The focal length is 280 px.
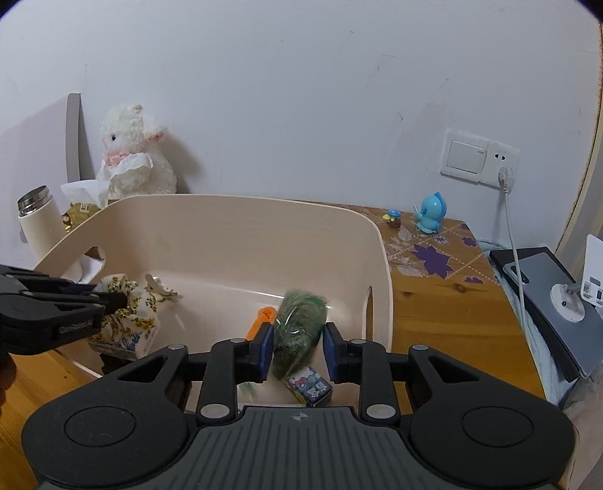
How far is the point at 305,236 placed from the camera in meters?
0.272

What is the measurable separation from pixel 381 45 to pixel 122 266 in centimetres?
50.2

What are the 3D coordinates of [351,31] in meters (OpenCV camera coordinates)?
(0.080, -0.375, 0.332)

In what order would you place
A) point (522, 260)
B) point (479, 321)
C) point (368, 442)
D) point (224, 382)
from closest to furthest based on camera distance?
point (368, 442) → point (224, 382) → point (479, 321) → point (522, 260)

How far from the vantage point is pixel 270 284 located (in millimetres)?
314

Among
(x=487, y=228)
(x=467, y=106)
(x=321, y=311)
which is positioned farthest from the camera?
(x=487, y=228)

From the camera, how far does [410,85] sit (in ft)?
1.231

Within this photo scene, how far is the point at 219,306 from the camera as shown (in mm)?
307

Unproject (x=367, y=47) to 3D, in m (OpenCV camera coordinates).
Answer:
(0.107, -0.350, 0.346)

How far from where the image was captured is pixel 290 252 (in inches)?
11.24

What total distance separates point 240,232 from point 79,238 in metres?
0.181

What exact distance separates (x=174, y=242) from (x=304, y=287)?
0.161 m

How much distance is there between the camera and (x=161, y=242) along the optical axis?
0.310 meters

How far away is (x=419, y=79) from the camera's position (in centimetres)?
36.5

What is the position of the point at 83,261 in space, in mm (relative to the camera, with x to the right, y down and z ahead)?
(-345, -3, 347)

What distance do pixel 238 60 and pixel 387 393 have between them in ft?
1.687

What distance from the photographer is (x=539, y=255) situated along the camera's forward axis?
45.9 centimetres

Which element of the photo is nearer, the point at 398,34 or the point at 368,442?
the point at 368,442

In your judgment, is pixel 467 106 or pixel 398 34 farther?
pixel 467 106

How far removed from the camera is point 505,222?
0.489 m

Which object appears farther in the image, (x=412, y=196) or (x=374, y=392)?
(x=412, y=196)

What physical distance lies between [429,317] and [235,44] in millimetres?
514

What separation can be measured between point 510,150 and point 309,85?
397 mm
